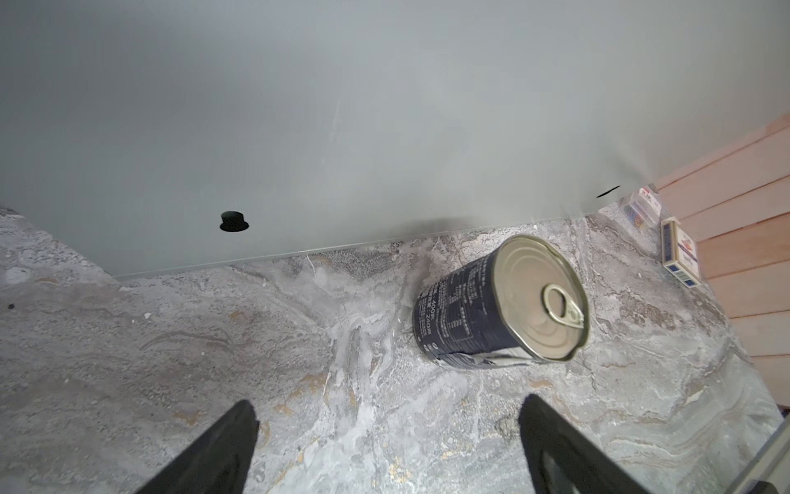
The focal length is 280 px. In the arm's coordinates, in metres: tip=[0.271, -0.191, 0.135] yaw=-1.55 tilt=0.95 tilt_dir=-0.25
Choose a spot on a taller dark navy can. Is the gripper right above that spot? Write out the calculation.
Taller dark navy can: at (500, 299)
Spot straight below the gripper: (323, 403)
Error right in the picture: about 0.075 m
Error up in the picture: about 0.050 m
Picture right, in the arm's axes = (cos(yaw), sin(yaw)) = (cos(-1.55), sin(-1.55)) = (0.021, -1.000)
Picture up, in the arm's axes = (-sin(yaw), cos(yaw)) = (1.000, 0.021)
Move = error right * picture right + error up * picture up = 0.075 * (0.021, -1.000) + 0.050 * (1.000, 0.021) = (0.052, -0.074) m
Target = tip + move = (0.271, -0.191) + (0.052, -0.074) = (0.323, -0.265) m
Length of the move = sqrt(0.052^2 + (-0.074)^2) = 0.090 m
Lined up (within 0.02 m)? 0.090 >= 0.02, so no
